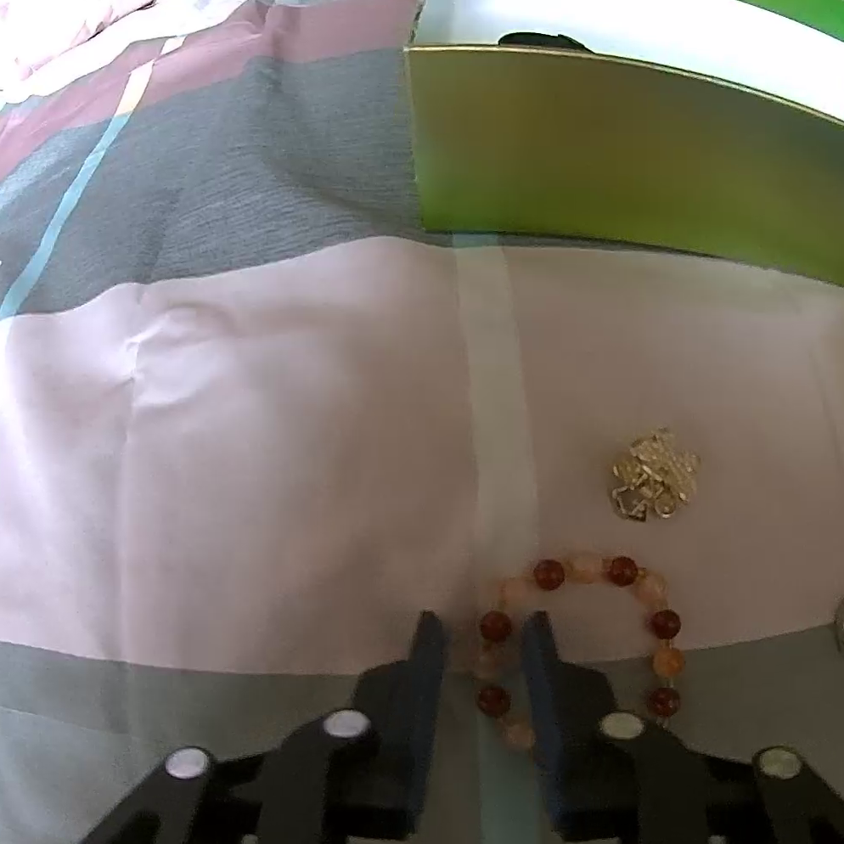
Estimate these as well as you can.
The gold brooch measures 2.1 cm across.
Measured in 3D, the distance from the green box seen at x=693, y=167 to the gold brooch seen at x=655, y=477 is 9.0 cm.
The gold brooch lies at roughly 12.5 cm from the camera.
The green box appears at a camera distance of 11.8 cm.
